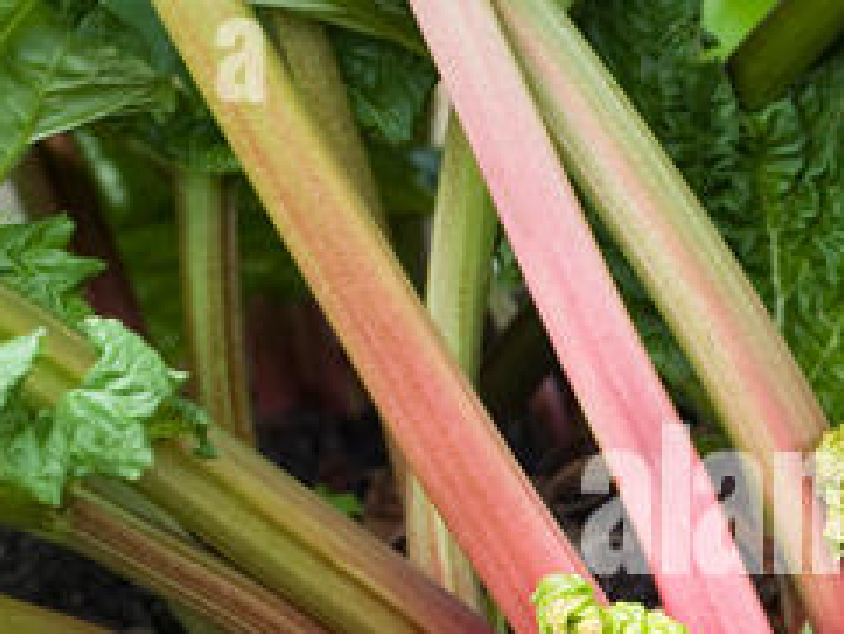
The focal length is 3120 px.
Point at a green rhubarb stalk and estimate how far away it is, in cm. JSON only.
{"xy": [457, 331], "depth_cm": 104.5}
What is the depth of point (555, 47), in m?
0.968
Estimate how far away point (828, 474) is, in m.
0.973
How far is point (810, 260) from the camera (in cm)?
103.0
